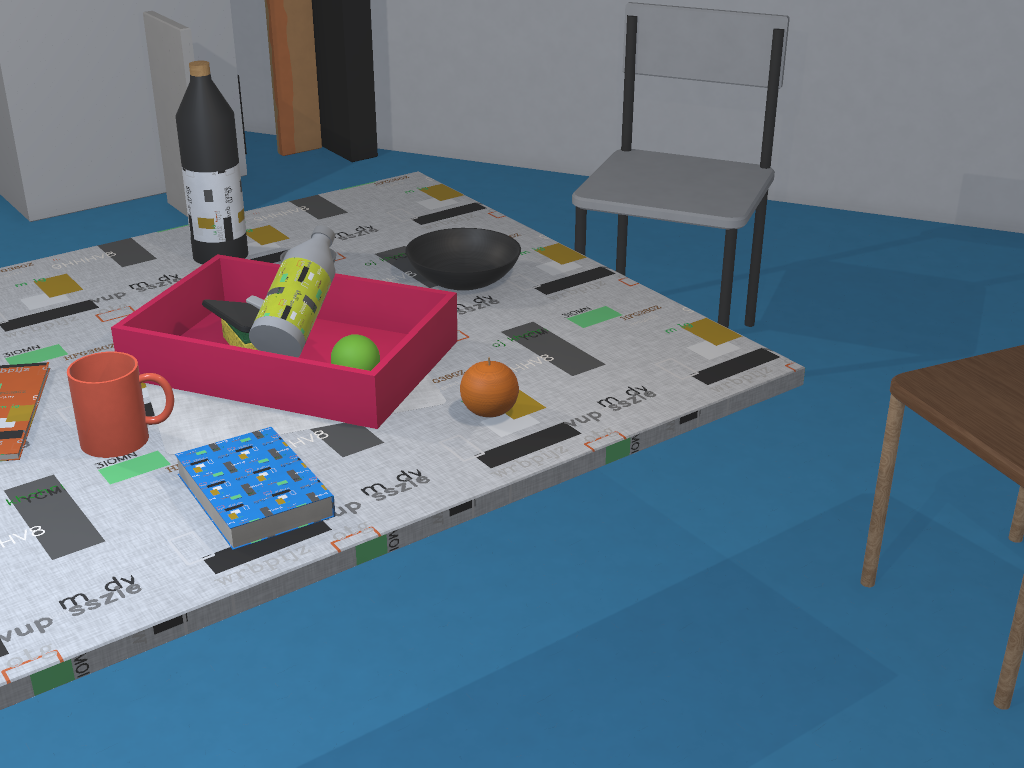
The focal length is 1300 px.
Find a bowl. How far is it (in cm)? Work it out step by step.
Pixel: (463, 257)
Endpoints: (408, 259), (517, 259)
Size in pixels = 517 − 408 = 109 px
Actual size ≈ 16.8 cm
Distance from the camera = focal length × actual size / size in pixels = 1300 × 16.8 / 109 = 200.4 cm
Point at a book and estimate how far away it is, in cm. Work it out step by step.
Pixel: (254, 487)
Endpoints: (199, 503), (308, 468)
Size in pixels = √((308 − 199)² + (503 − 468)²) = 114 px
Actual size ≈ 12.7 cm
Distance from the camera = focal length × actual size / size in pixels = 1300 × 12.7 / 114 = 144.8 cm
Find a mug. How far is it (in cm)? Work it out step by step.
Pixel: (112, 403)
Endpoints: (114, 352), (132, 452)
Size in pixels = √((132 − 114)² + (452 − 352)²) = 102 px
Actual size ≈ 12.4 cm
Distance from the camera = focal length × actual size / size in pixels = 1300 × 12.4 / 102 = 158.0 cm
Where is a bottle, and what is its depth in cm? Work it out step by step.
Pixel: (295, 296)
Endpoints: (273, 280), (323, 301)
Size in pixels = √((323 − 273)² + (301 − 280)²) = 54 px
Actual size ≈ 6.8 cm
Distance from the camera = focal length × actual size / size in pixels = 1300 × 6.8 / 54 = 163.7 cm
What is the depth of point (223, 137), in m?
1.970
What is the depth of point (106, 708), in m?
2.274
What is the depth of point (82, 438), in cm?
155.2
